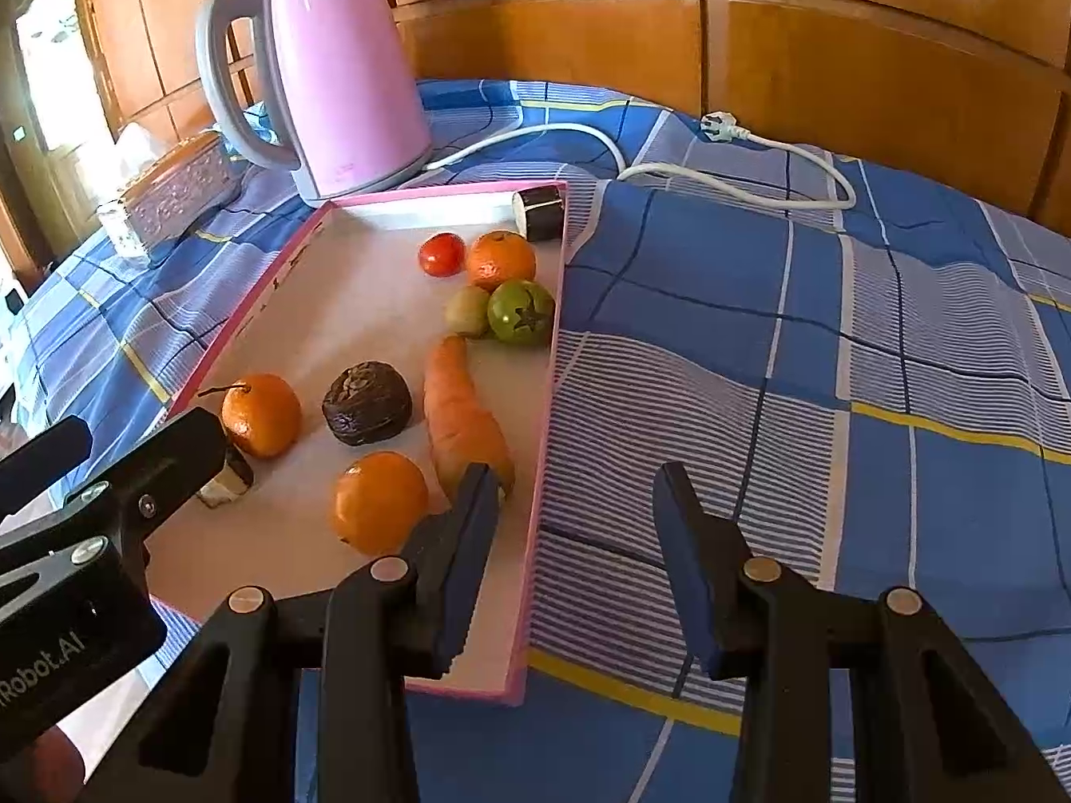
If the camera pans left, does the pink kettle leave the frame earlier or later than whatever is at the centre right now?
Later

After a horizontal flip of the picture, which one should I tell a viewer is the rightmost, the pink kettle or the green fruit located at (520, 307)?
The pink kettle

Which side of the image, right or left, is farther from the blue plaid cloth located at (914, 386)?
Left

Suppose two copies of the pink-rimmed tray located at (347, 296) slid sideways at the same speed in opposite directions. Which way, left or right, is the one that exits the photo last going?
Right

